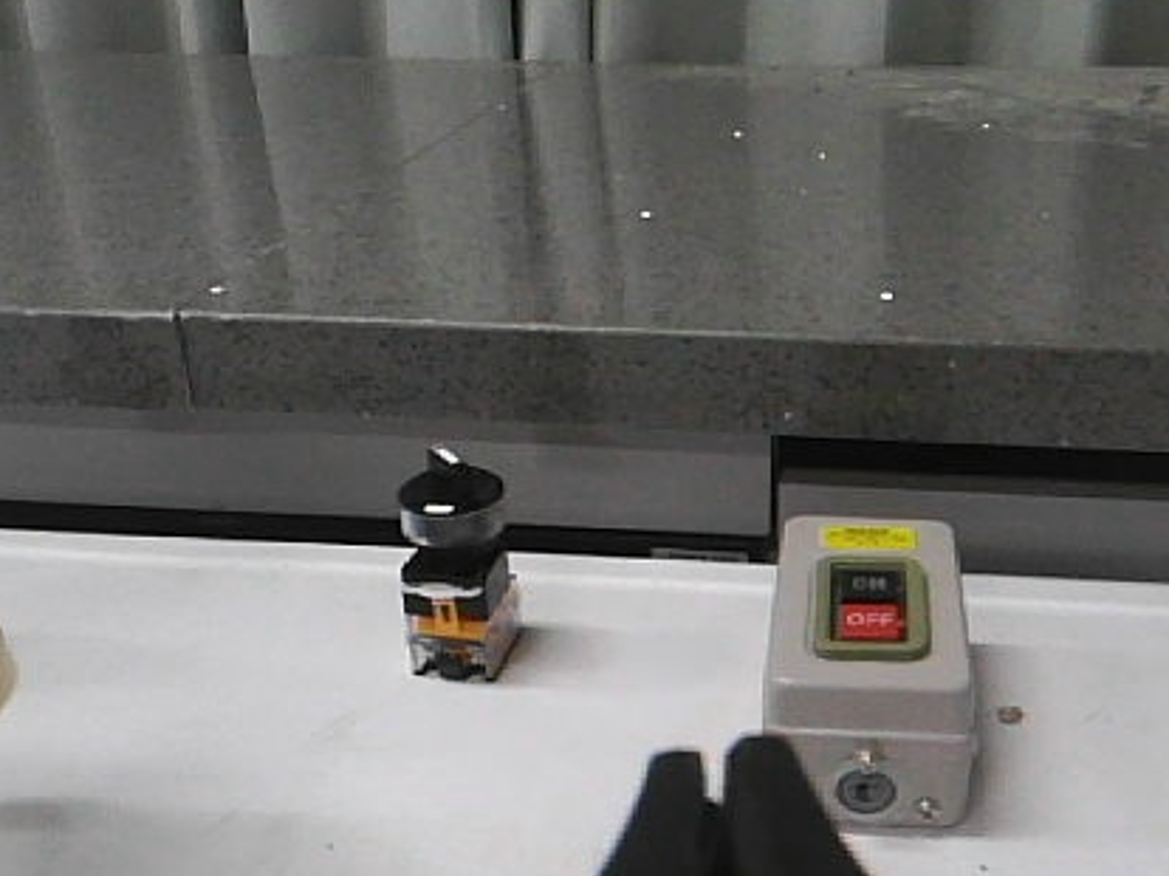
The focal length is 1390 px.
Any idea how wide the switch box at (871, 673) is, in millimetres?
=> 56 mm or so.
